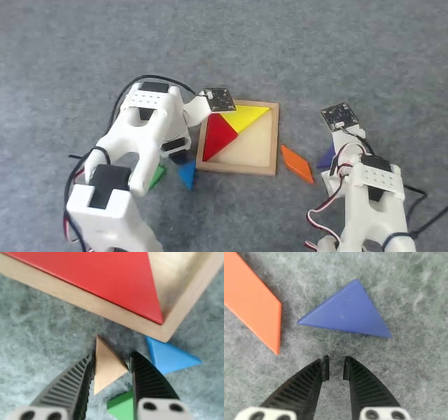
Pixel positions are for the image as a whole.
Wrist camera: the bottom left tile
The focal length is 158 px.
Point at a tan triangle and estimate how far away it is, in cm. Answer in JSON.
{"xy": [106, 369], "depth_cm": 11.4}
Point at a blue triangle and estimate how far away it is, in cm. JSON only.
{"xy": [169, 356], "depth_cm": 11.2}
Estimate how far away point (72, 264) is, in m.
0.083
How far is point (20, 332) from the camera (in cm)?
10.4
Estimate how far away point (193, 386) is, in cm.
14.3
